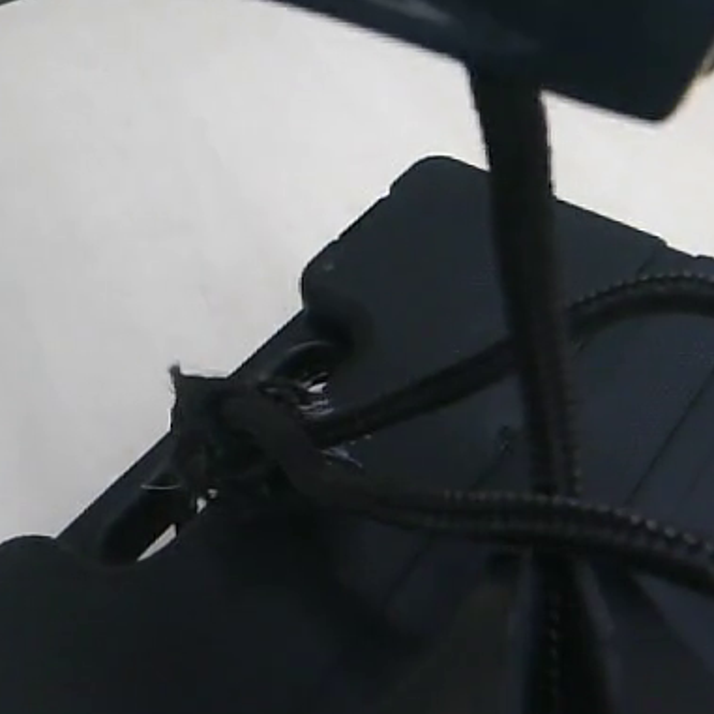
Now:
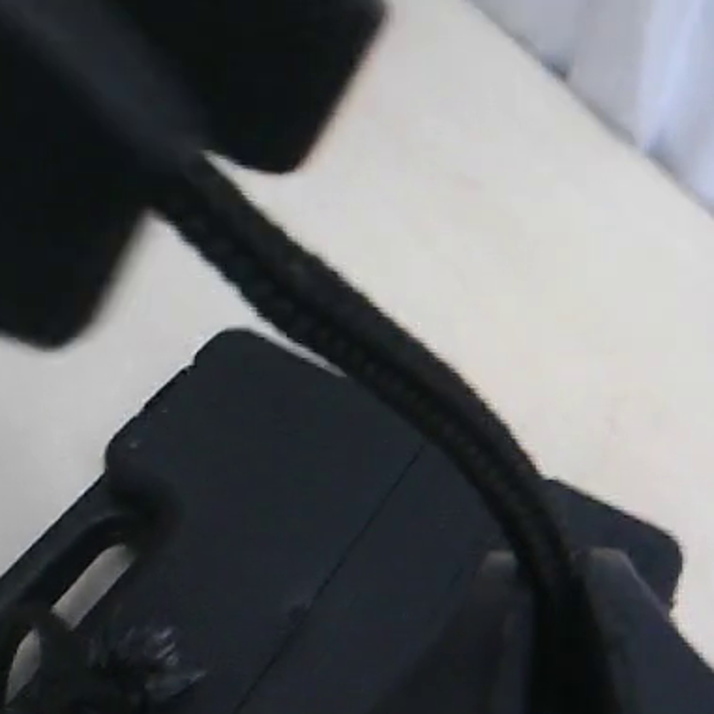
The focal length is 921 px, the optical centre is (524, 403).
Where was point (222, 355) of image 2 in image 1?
[419, 185]
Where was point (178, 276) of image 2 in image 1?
[388, 142]
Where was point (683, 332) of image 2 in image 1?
out of view
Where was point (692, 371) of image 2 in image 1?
out of view
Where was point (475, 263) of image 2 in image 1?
[707, 110]
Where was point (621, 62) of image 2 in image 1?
out of view
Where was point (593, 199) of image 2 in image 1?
out of view
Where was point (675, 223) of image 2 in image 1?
out of view
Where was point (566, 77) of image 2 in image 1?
out of view
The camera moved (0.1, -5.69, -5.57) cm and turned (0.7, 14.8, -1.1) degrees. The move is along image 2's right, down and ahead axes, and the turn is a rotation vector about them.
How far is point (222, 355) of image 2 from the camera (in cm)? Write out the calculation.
In image 1: (419, 185)
Lens distortion: small
Without the rotation = (419, 185) rotated by (-0.7, -14.8, 1.1) degrees = (170, 179)
Shift in y = 179 - 355 = -176 px
Pixels from centre = 179 - 403 = -224 px
Depth = (focal length * move down - pixels from centre * move ahead) / shift = (921 * (-5.69) - (-224) * (-5.57)) / (-176) = (-5240.49 - 1247.68) / (-176) = -6488.17 / (-176) = 36.9 cm
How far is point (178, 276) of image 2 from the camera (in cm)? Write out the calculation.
In image 1: (388, 142)
Lens distortion: small
Without the rotation = (388, 142) rotated by (-0.7, -14.8, 1.1) degrees = (136, 130)
Shift in y = 130 - 276 = -146 px
Pixels from centre = 130 - 403 = -273 px
Depth = (focal length * move down - pixels from centre * move ahead) / shift = (921 * (-5.69) - (-273) * (-5.57)) / (-146) = (-5240.49 - 1520.61) / (-146) = -6761.1 / (-146) = 46.3 cm
